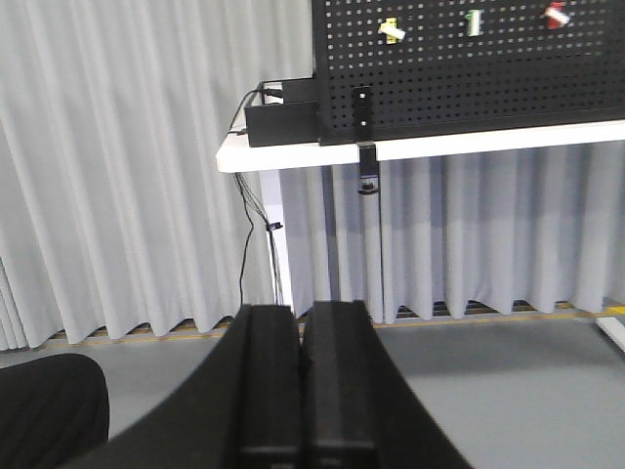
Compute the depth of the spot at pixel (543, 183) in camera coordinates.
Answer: ~1583 millimeters
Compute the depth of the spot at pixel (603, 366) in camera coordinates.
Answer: ~1481 millimeters
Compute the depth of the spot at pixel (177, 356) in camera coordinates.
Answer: ~1698 millimeters
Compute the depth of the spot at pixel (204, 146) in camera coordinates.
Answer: ~1579 millimeters
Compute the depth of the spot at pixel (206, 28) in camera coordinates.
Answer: ~1445 millimeters
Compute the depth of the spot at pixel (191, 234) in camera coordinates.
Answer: ~1653 millimeters
